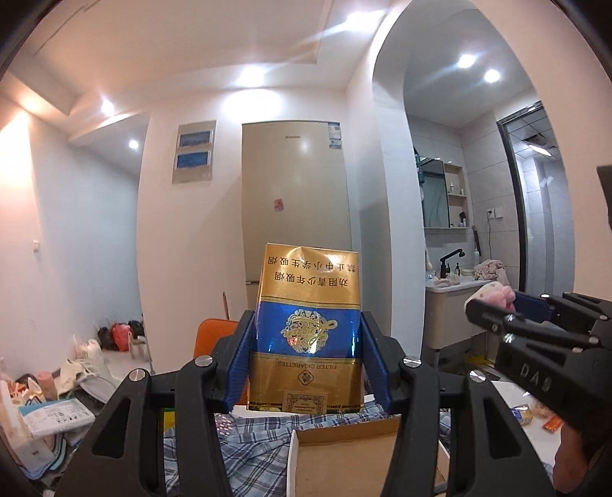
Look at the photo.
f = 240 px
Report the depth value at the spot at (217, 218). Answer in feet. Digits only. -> 5.0
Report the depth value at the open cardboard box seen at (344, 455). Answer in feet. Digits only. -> 1.0
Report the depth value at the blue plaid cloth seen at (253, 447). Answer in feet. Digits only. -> 1.0
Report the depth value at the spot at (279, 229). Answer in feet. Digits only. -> 3.6
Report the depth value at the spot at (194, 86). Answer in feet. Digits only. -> 4.6
